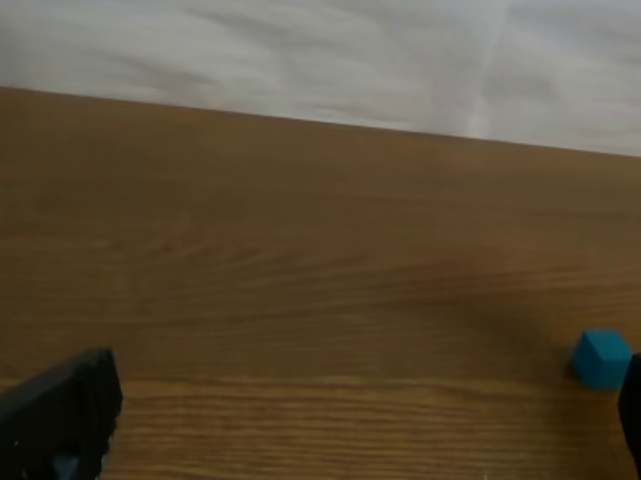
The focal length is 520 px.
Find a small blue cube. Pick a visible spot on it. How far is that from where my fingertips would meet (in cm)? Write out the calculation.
Where the fingertips would meet: pixel (365, 384), depth: about 9.6 cm
Small blue cube: pixel (603, 356), depth: about 33.1 cm
Ahead = object depth - fingertip depth = 33.1 - 9.6 = 23.5 cm
Right of the fingertips: about 15.3 cm
Down from the fingertips: about 7.0 cm
Total distance = sqrt(ahead^2 + right^2 + down^2) = sqrt(23.5^2 + 15.3^2 + 7.0^2) = 28.9 cm
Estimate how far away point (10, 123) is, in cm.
50.4
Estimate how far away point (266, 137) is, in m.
0.574
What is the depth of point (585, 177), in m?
0.633
